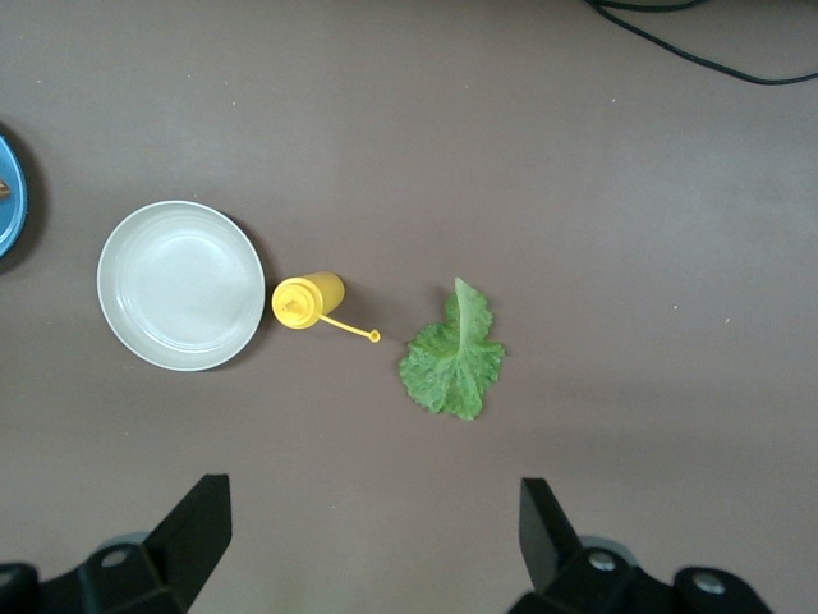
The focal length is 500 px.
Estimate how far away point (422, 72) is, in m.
0.555
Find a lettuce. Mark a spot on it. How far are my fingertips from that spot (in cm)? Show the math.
Where the fingertips would meet: at (379, 489), depth ≈ 16.4 cm
Lettuce: at (453, 360), depth ≈ 57.7 cm
Forward = object depth - fingertip depth = 57.7 - 16.4 = 41.3 cm
Right of the fingertips ≈ 5.8 cm
Down from the fingertips ≈ 0.0 cm
Total distance = √(forward² + right² + down²) = √(41.3² + 5.8² + 0.0²) = 41.7 cm
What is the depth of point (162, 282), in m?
0.587
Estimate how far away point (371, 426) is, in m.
0.614
